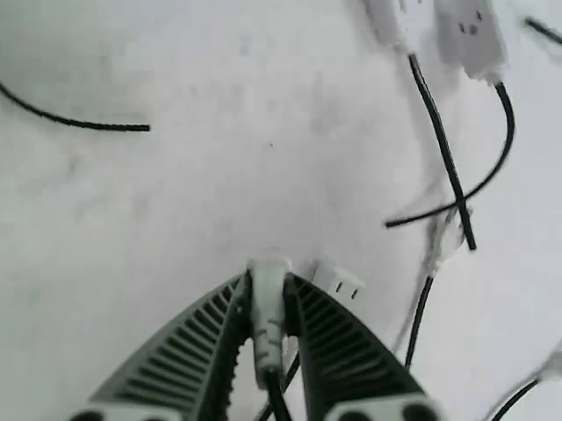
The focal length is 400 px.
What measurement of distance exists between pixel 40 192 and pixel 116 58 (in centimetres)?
7.3

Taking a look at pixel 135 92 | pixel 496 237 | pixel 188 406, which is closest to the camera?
pixel 188 406

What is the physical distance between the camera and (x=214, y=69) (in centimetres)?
20.3

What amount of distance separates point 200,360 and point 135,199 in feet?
0.43

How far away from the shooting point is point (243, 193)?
0.22 m

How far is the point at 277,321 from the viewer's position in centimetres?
11.4

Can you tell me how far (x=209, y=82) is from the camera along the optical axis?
204mm

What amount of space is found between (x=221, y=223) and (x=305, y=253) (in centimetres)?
5.6

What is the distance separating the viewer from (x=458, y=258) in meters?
0.28

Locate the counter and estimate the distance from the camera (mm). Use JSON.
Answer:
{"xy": [176, 202], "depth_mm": 212}

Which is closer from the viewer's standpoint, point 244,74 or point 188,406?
point 188,406

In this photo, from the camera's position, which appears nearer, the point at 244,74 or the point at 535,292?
the point at 244,74

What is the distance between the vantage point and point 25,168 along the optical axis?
0.19 m

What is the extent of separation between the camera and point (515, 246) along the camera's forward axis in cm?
29.2

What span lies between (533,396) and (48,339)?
38.2 centimetres

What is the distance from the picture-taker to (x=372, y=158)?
0.24 m

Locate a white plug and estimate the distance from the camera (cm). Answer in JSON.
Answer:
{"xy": [269, 320], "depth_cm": 11.5}

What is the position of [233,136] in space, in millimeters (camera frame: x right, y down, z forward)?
(-21, -37, 214)

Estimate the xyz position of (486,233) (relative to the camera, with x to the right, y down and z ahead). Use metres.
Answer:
(0.150, 0.020, 0.281)
